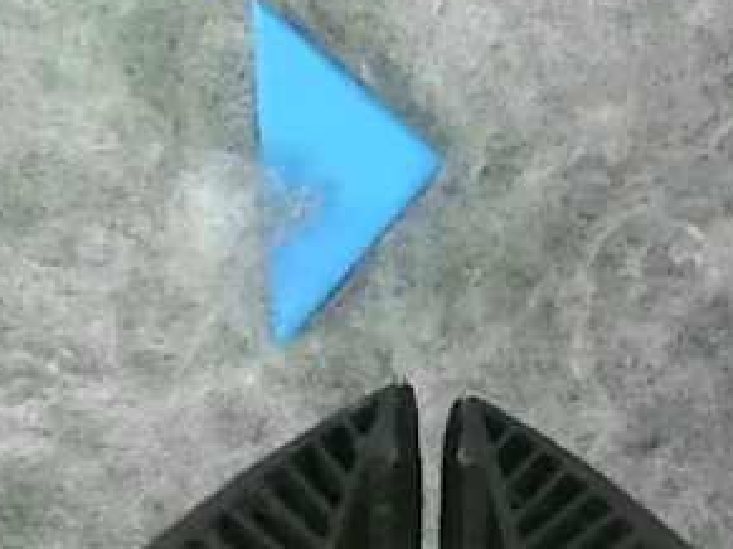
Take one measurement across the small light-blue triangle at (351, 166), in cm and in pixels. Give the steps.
Real span ≈ 2.4 cm
Edges: (267, 172), (440, 160)
Apparent span = sqrt((440 - 267)^2 + (172 - 160)^2) = 173 px
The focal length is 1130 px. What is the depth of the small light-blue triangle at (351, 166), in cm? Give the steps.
Depth = focal length * real span / apparent span = 1130 * 2.4 / 173 = 15.7 cm
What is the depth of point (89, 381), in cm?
16.2
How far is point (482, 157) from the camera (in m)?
0.163
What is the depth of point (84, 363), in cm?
16.2
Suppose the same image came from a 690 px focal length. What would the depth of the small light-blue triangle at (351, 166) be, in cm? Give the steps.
Depth = focal length * real span / apparent span = 690 * 2.4 / 173 = 9.6 cm
